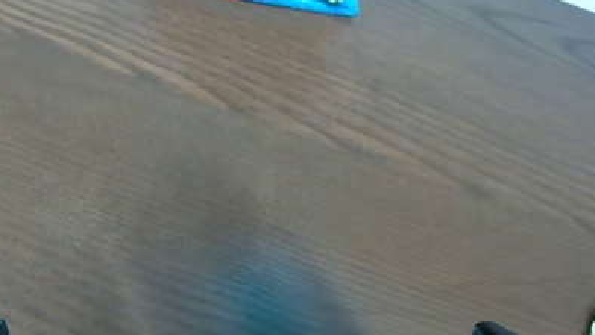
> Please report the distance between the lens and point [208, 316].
21.7 centimeters, roughly.
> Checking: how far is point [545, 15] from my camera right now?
Approximately 54.9 centimeters.
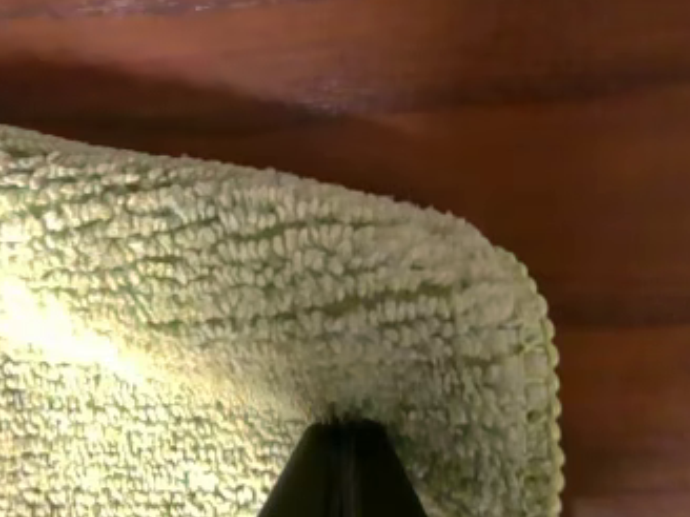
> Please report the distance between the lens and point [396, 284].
8.6 centimeters, roughly.
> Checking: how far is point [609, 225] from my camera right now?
Approximately 8.7 centimeters.
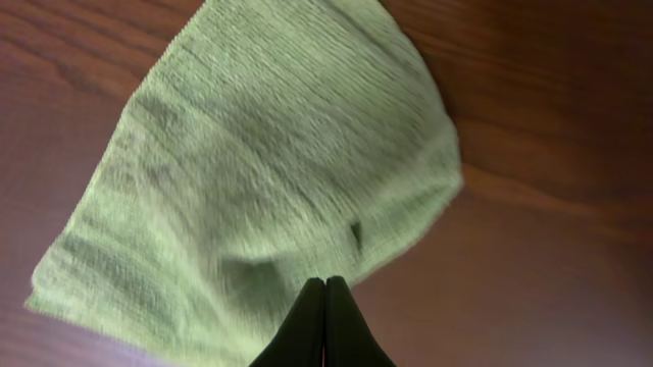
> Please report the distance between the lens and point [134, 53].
19.7 centimeters, roughly.
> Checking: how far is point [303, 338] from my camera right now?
Approximately 6.2 centimeters.
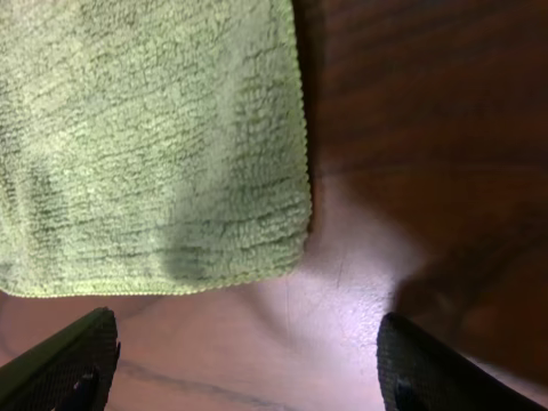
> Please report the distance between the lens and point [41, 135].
13.6 centimeters, roughly.
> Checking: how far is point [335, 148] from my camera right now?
Approximately 9.5 centimeters.
